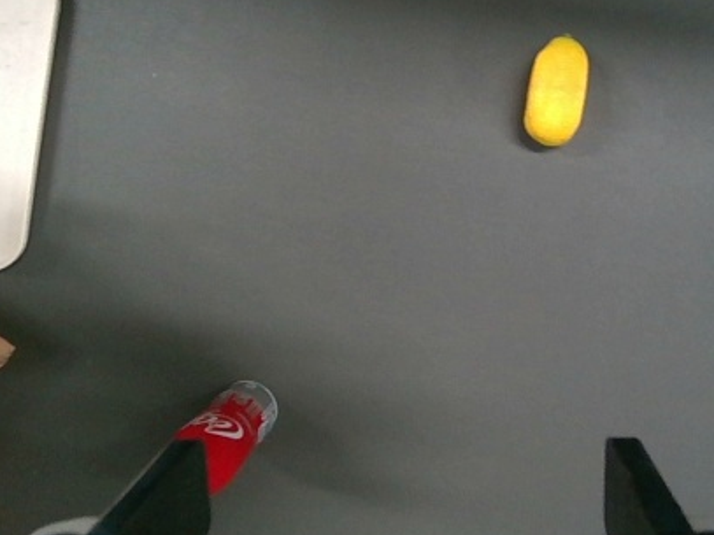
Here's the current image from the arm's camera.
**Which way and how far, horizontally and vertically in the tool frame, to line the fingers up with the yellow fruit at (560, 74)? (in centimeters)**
In gripper coordinates, pointing the fingers straight at the yellow fruit at (560, 74) calls for a shift of 10.2cm to the right and 11.9cm up.

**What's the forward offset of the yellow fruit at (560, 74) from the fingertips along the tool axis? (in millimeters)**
Counting only the direction the gripper points, the yellow fruit at (560, 74) is ahead of the jaw tips by 399mm.

